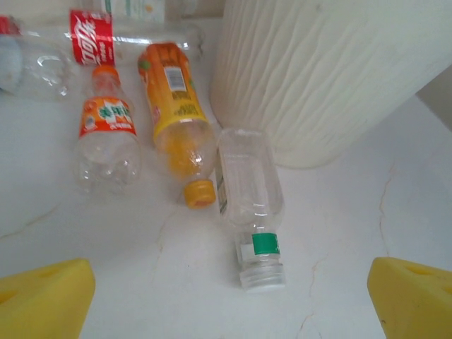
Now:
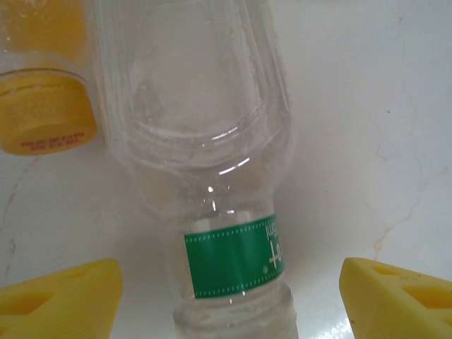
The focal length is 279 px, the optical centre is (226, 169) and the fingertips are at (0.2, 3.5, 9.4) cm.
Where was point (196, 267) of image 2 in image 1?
[256, 244]
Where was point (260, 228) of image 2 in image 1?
[273, 236]
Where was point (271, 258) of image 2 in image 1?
[277, 246]
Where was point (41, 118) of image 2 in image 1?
[206, 194]
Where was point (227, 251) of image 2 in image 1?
[265, 239]
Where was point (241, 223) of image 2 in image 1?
[269, 232]
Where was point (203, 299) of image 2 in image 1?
[258, 255]
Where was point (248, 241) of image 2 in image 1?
[270, 238]
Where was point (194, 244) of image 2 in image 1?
[255, 237]
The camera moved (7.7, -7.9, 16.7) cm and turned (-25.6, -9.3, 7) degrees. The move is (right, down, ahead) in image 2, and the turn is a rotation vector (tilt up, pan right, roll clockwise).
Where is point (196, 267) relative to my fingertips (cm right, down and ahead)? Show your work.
In image 1: (256, 244)
Lens distortion: small
With the camera's turn undone = (256, 244) rotated by (25.6, 9.3, -7) degrees = (304, 110)
Disparity in y = 110 - 267 = -157 px
Pixels from centre = 110 - 169 = -59 px
Depth = (focal length × move down - pixels from centre × move ahead) / disparity = (279 × (-7.9) - (-59) × 16.7) / (-157) = (-2204.1 - (-985.3)) / (-157) = -1218.8 / (-157) = 7.8 cm
Right of the camera = (x - centre x) × depth / focal length = (196 - 226) × 7.8 / 279 = -0.8 cm
Down from the camera = (y - centre y) × depth / focal length = (267 - 169) × 7.8 / 279 = 2.7 cm
From the fingertips = (right, down, depth) - fingertips = (-0.8, 2.7, 7.8) - (0.2, 3.5, 9.4) = (-1.0, -0.8, -1.6) cm
Between the fingers? maybe
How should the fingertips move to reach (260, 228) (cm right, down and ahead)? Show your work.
In image 1: (273, 236)
Lens distortion: small
With the camera's turn undone = (273, 236) rotated by (25.6, 9.3, -7) degrees = (322, 100)
Disparity in y = 100 - 228 = -128 px
Pixels from centre = 100 - 169 = -69 px
Depth = (focal length × move down - pixels from centre × move ahead) / disparity = (279 × (-7.9) - (-69) × 16.7) / (-128) = (-2204.1 - (-1152.3)) / (-128) = -1051.8 / (-128) = 8.2 cm
Right of the camera = (x - centre x) × depth / focal length = (260 - 226) × 8.2 / 279 = 1.0 cm
Down from the camera = (y - centre y) × depth / focal length = (228 - 169) × 8.2 / 279 = 1.7 cm
From the fingertips = (right, down, depth) - fingertips = (1.0, 1.7, 8.2) - (0.2, 3.5, 9.4) = (0.8, -1.8, -1.2) cm
Between the fingers? no
